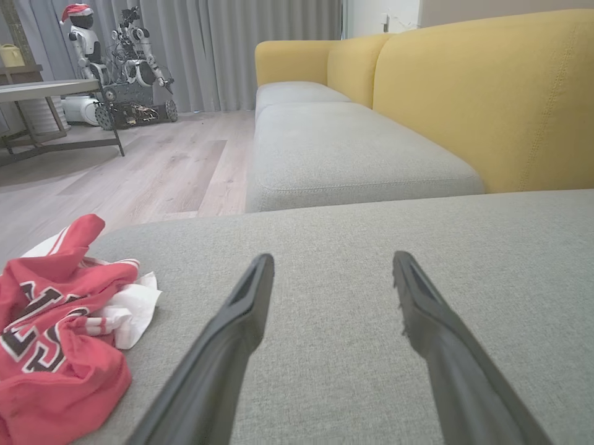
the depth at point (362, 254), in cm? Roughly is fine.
about 34 centimetres
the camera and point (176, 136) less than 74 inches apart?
no
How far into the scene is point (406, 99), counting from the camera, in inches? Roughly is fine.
about 46 inches
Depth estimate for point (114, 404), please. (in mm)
about 209 millimetres
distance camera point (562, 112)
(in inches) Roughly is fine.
about 22 inches
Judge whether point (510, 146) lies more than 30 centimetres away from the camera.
yes
